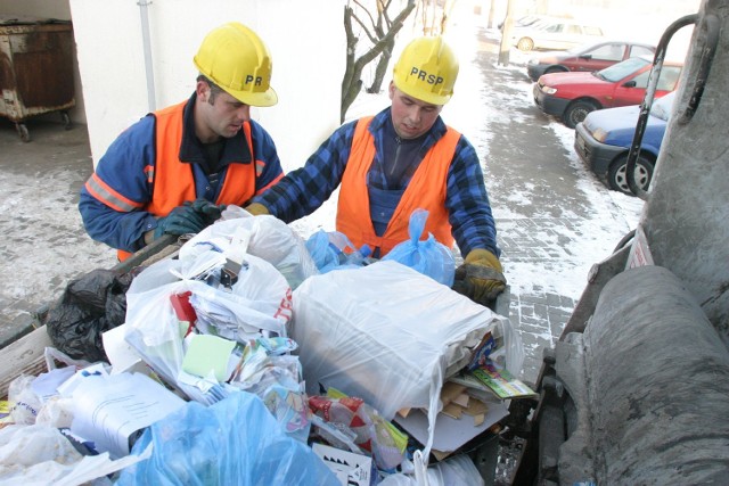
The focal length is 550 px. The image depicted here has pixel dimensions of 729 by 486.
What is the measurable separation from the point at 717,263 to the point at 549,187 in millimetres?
6797

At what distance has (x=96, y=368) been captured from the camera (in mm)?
1338

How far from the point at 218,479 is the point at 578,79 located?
42.7 feet

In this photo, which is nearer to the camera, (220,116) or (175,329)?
(175,329)

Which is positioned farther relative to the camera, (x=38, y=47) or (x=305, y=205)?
(x=38, y=47)

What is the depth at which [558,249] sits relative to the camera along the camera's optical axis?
6.30 m

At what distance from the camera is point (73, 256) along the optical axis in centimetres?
522

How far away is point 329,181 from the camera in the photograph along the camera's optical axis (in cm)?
279

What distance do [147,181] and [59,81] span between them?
7.51 m

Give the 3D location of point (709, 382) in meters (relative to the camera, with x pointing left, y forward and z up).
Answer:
(-0.71, 1.12, -0.29)

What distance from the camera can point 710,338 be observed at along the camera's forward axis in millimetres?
1350

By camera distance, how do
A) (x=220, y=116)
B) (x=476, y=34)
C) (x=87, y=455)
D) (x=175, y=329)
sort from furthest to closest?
(x=476, y=34), (x=220, y=116), (x=175, y=329), (x=87, y=455)

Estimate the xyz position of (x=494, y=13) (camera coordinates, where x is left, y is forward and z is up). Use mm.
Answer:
(-9604, 40344, 16943)

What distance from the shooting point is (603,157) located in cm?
872

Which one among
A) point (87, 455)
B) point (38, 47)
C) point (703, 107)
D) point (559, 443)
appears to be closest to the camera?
point (87, 455)

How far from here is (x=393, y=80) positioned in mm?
2533

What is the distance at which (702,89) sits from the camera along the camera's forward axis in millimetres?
1907

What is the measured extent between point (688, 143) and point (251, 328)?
1705 mm

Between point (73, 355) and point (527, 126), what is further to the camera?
point (527, 126)

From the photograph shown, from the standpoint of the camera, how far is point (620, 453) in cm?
111

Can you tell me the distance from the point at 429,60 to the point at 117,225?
1.52 meters

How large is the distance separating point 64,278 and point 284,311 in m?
4.13

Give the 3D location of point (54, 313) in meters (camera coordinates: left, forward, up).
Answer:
(0.90, 1.58, -0.20)
